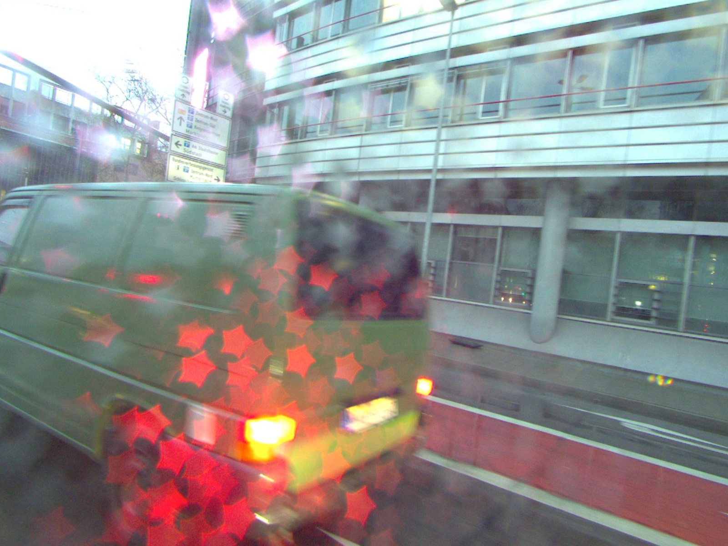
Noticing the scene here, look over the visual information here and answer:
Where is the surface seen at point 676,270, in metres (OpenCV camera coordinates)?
(7.38, -0.07, 10.20)

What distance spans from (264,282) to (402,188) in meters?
12.9

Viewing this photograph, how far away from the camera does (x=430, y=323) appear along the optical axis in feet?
10.3

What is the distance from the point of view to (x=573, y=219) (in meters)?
11.3

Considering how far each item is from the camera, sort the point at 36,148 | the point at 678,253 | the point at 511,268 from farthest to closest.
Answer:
the point at 36,148 → the point at 511,268 → the point at 678,253

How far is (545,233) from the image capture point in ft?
36.5

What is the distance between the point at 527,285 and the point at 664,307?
3.28 m

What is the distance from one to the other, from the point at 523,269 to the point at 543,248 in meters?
1.18

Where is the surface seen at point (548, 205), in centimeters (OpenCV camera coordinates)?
(466, -162, 1111)

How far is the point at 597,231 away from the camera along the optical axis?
36.5 feet

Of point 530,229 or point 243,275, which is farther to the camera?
point 530,229

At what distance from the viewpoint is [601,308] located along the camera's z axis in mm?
10957

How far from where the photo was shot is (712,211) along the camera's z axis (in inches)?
386

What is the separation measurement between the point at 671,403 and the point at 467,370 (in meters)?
3.65

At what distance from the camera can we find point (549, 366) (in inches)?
395

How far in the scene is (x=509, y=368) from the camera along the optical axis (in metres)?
9.11

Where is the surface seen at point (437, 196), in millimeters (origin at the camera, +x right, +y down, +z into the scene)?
(2311, -2281, 13888)

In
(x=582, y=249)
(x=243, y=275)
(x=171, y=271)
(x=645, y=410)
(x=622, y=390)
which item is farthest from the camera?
(x=582, y=249)

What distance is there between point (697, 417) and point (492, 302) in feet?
19.7

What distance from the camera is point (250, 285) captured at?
2045 millimetres

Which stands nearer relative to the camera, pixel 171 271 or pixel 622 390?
pixel 171 271

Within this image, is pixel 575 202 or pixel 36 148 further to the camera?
pixel 36 148

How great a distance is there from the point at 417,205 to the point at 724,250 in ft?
26.4
